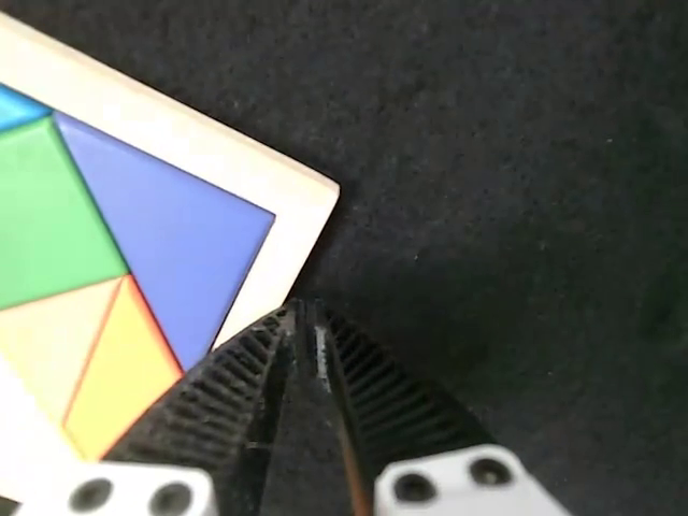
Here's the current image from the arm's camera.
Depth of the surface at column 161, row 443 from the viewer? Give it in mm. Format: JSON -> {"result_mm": 84}
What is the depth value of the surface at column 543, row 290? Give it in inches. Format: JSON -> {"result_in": 4.9}
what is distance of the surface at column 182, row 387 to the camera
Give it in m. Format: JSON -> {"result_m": 0.098}
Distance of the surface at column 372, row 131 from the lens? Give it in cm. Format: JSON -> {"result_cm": 10.8}
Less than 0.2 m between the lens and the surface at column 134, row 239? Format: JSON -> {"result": true}
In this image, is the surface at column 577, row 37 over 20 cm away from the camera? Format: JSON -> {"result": false}
